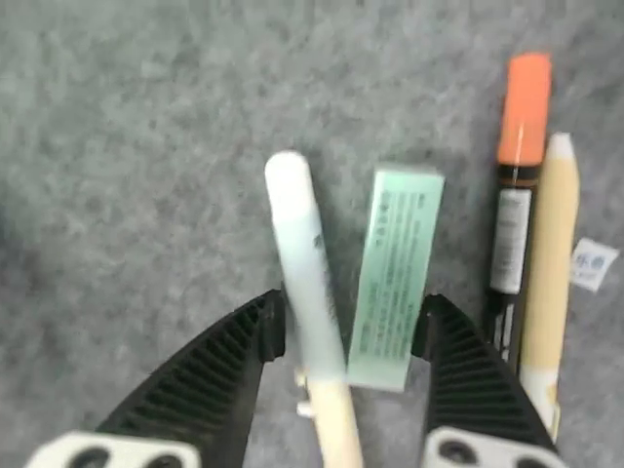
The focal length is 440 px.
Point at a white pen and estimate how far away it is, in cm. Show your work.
Location: (302, 253)
Edges: (294, 314), (332, 307)
Span in pixels = sqrt((332 - 294)^2 + (314 - 307)^2) = 39 px
Actual span: about 1.0 cm
Distance from the camera = focal length * actual span / span in pixels = 440 * 1.0 / 39 = 11.3 cm
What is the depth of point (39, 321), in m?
0.124
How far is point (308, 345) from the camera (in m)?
0.120
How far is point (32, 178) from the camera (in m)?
0.112
